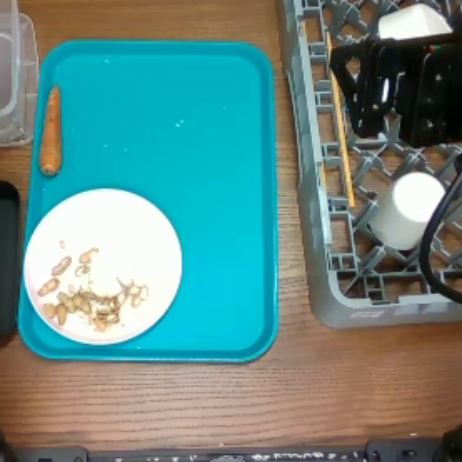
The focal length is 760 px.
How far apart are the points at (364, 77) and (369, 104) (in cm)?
1.8
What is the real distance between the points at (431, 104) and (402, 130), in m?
0.03
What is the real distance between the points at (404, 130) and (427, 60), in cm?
5.0
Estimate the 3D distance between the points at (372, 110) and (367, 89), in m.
0.01
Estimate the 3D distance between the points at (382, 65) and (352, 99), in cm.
5.1
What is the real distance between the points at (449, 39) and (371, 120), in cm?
7.2
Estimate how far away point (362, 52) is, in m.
0.49
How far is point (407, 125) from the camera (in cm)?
49.3
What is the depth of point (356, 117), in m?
0.51
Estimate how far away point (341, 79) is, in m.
0.55
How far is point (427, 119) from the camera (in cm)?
49.1
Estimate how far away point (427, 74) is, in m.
0.48
